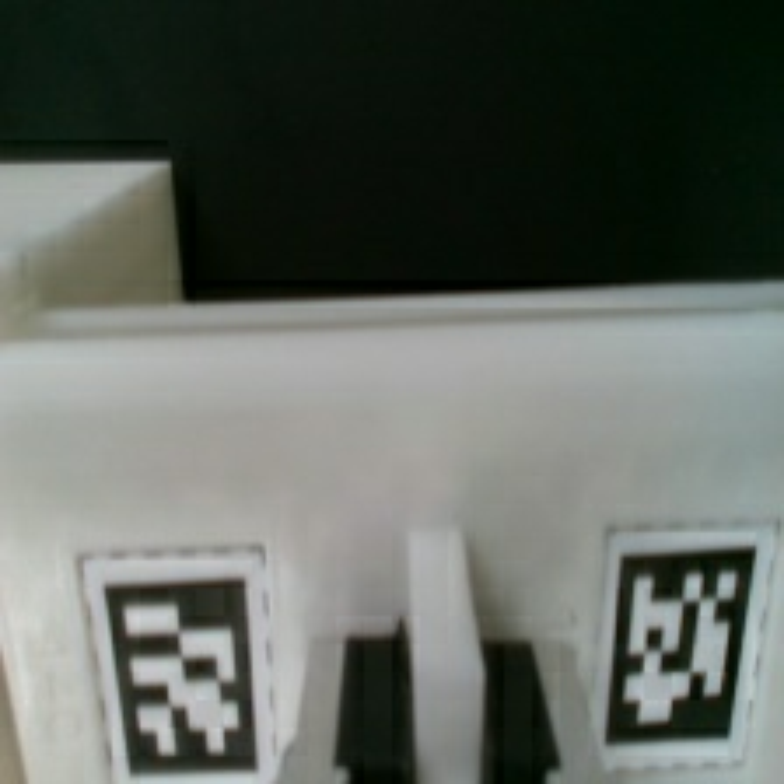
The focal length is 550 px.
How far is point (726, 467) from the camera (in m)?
0.07
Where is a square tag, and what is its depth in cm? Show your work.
Pixel: (183, 642)
Edges: (100, 672), (271, 665)
Span in pixels = sqrt((271 - 100)^2 + (672 - 665)^2) = 171 px
Actual span ≈ 2.4 cm
Depth = focal length * actual span / span in pixels = 550 * 2.4 / 171 = 7.7 cm
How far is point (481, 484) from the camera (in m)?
0.07
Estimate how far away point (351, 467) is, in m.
0.07
